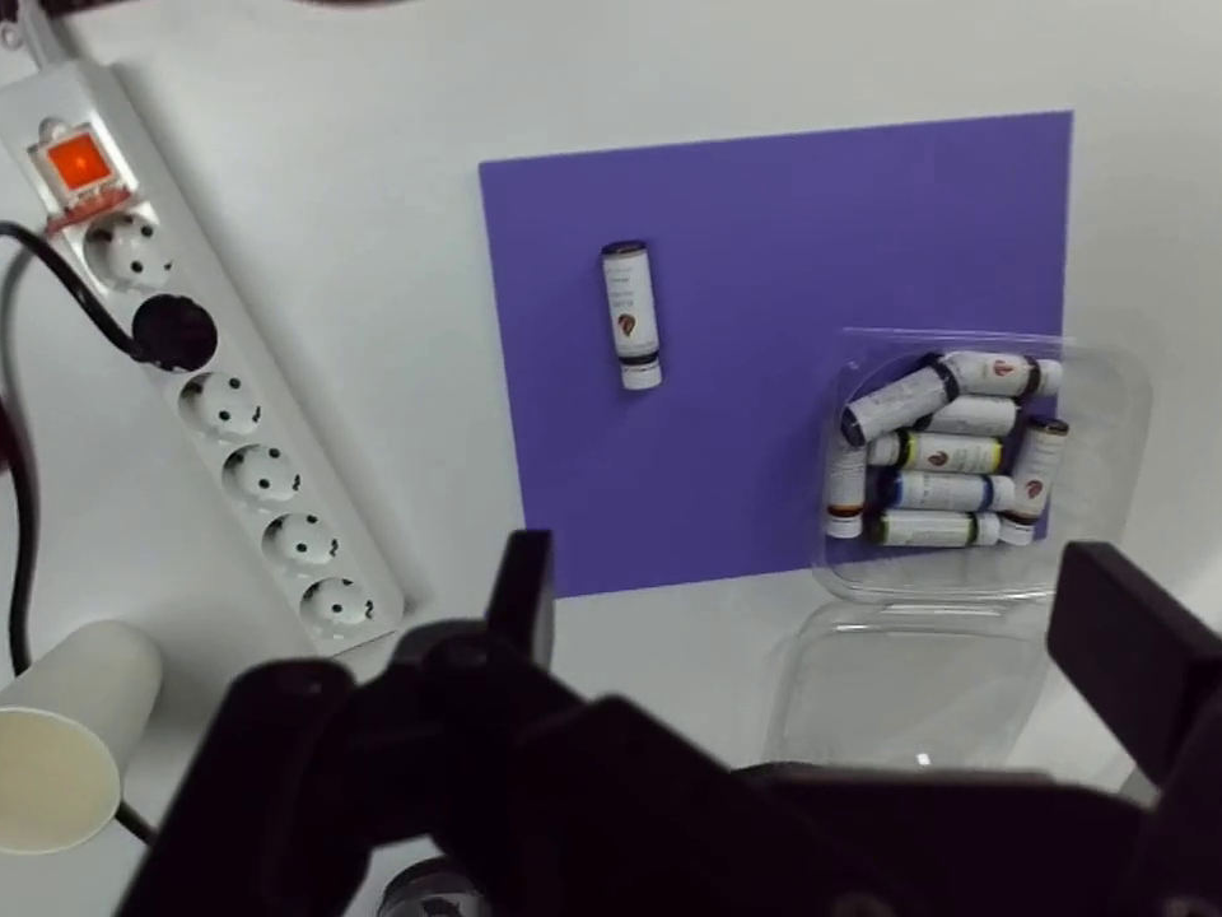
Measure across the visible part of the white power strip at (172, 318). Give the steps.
Physical span ~ 32.2 cm
Opposite edges: (36, 75), (355, 644)
Span in pixels = sqrt((355 - 36)**2 + (644 - 75)**2) = 652 px
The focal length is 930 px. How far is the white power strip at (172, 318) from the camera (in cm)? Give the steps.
Depth = focal length * physical span / span in pixels = 930 * 32.2 / 652 = 45.9 cm
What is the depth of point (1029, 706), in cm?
64.2
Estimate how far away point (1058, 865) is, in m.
0.085
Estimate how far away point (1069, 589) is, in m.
0.156
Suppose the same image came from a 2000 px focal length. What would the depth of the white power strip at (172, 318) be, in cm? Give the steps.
Depth = focal length * physical span / span in pixels = 2000 * 32.2 / 652 = 98.8 cm
